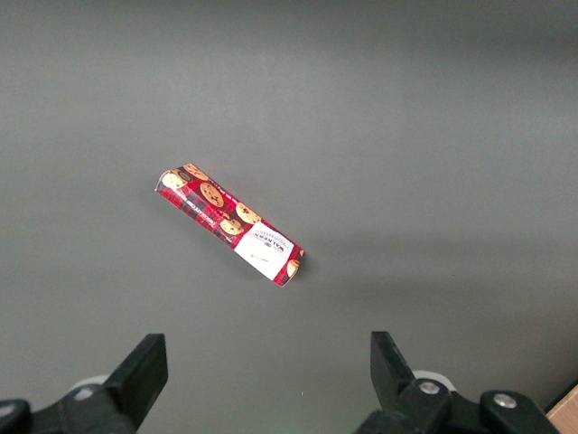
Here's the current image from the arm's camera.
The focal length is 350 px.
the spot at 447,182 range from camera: 551 millimeters
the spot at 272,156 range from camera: 545 millimeters
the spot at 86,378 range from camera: 662 millimeters
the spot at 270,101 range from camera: 526 millimeters
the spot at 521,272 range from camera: 585 millimeters
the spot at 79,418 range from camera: 86 millimeters
